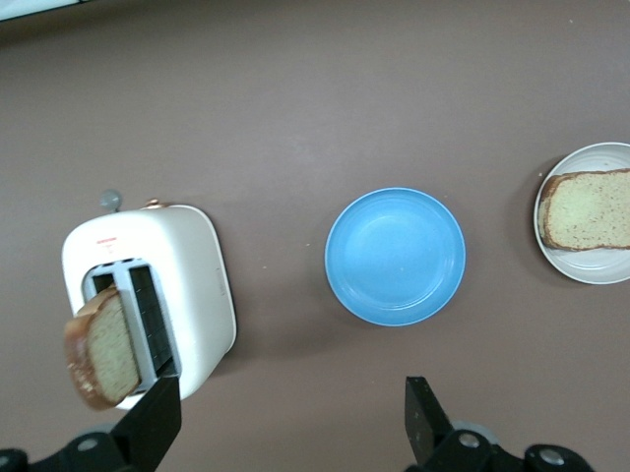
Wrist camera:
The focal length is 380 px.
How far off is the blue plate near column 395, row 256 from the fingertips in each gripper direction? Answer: right 5 inches, up 0 inches, forward 16 inches
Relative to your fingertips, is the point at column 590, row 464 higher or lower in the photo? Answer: lower
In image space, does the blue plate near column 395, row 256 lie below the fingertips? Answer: no
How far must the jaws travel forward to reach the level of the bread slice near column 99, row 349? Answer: 8 inches
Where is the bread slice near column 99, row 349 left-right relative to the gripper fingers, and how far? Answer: left 8 inches
